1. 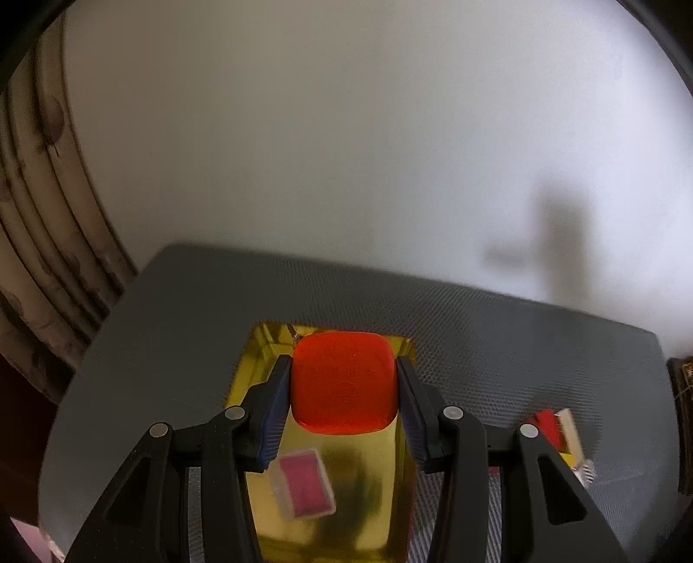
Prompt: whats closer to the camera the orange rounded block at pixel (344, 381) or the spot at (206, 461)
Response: The spot at (206, 461)

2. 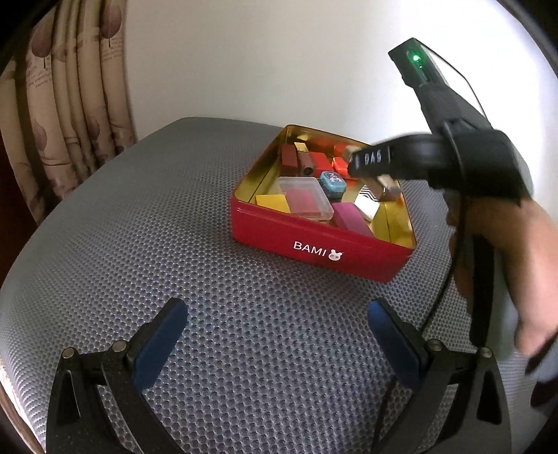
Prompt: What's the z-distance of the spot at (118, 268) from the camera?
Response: 7.2 inches

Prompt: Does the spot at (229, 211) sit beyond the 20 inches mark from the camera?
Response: No

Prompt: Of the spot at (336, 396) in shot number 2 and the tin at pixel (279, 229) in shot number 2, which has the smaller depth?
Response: The spot at (336, 396) in shot number 2

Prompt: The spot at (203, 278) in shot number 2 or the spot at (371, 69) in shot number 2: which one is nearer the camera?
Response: The spot at (203, 278) in shot number 2

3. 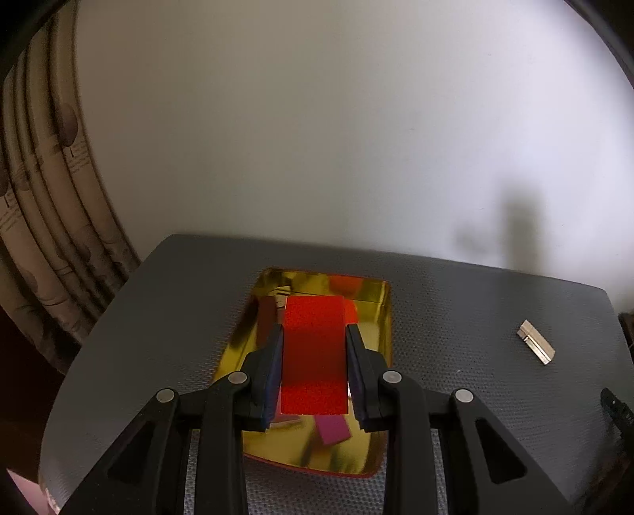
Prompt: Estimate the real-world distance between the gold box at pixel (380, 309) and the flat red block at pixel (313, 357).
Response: 10.5 inches

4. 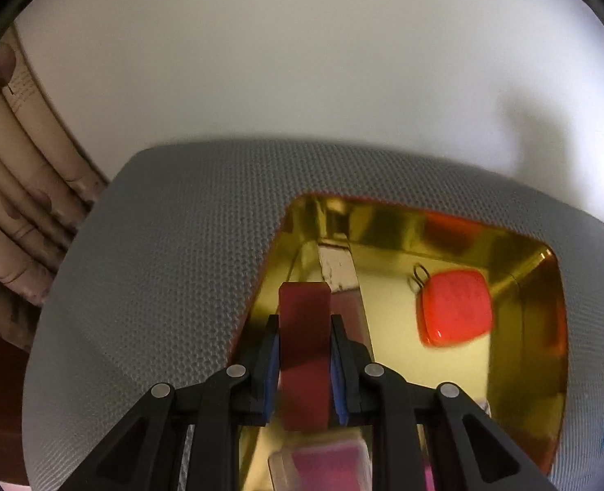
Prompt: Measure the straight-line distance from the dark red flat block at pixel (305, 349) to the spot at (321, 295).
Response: 0.9 inches

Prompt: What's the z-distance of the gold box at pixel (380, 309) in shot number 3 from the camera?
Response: 13.7 inches

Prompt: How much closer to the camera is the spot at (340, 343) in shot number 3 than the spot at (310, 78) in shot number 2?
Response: 9.5 inches

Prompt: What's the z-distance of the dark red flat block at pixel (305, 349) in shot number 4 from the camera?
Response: 3.8 inches

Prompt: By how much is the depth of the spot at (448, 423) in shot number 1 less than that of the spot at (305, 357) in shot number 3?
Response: 1.2 inches

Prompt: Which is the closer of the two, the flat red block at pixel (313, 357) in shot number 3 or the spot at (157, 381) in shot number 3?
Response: The flat red block at pixel (313, 357) in shot number 3

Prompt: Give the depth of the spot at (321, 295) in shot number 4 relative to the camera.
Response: 4.0 inches

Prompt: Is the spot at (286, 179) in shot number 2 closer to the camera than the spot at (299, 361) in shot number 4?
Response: No

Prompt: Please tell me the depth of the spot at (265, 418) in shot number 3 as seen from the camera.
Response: 2.5 inches

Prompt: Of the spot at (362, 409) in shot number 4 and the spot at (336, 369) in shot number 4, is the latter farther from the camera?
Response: Yes

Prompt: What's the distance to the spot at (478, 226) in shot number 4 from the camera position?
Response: 5.4 inches

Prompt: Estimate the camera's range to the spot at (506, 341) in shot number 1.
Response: 14.3 inches

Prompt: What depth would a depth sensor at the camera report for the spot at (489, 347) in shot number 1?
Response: 14.0 inches

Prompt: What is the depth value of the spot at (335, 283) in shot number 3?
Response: 13.8 inches

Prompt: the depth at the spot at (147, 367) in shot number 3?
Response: 10.7 inches

